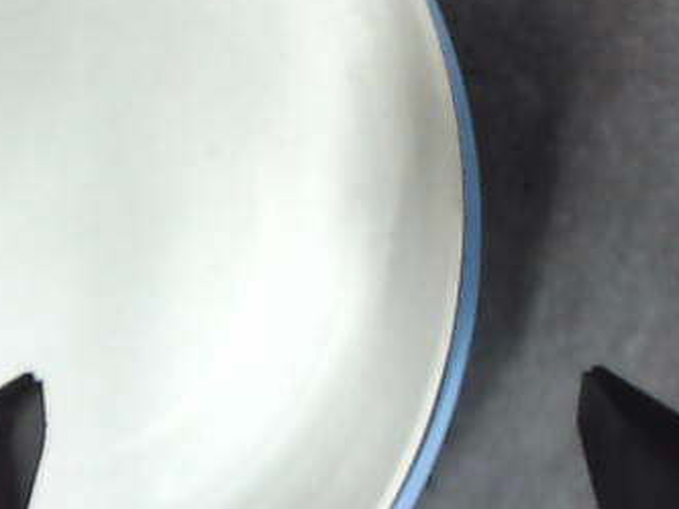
Let me know the depth of pixel <631, 290>. Use inches. Round it.

~7 inches

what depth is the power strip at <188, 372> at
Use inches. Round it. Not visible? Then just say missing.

missing

Estimate the camera's range to pixel <290, 271>. Use inches. Round it.

~8 inches

